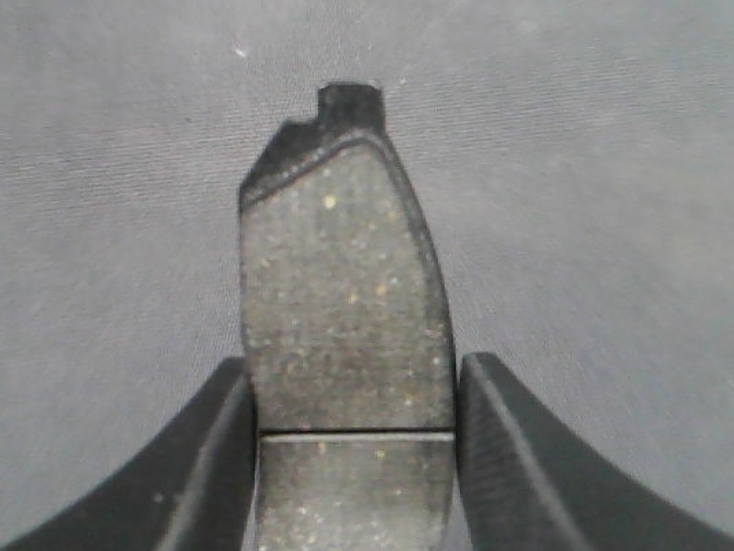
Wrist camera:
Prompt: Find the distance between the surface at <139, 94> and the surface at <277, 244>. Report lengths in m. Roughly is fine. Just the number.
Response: 0.26

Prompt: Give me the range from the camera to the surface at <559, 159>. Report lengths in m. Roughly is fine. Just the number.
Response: 0.33

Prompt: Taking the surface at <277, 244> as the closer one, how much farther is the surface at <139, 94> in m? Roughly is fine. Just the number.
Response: 0.22

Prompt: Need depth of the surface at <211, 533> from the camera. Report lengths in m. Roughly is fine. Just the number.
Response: 0.07

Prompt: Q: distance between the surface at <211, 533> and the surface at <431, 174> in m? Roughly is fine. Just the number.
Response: 0.27

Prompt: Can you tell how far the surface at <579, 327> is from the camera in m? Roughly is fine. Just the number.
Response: 0.31

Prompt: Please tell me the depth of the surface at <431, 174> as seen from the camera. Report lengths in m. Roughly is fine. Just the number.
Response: 0.33

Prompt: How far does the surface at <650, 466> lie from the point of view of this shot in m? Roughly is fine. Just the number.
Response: 0.30

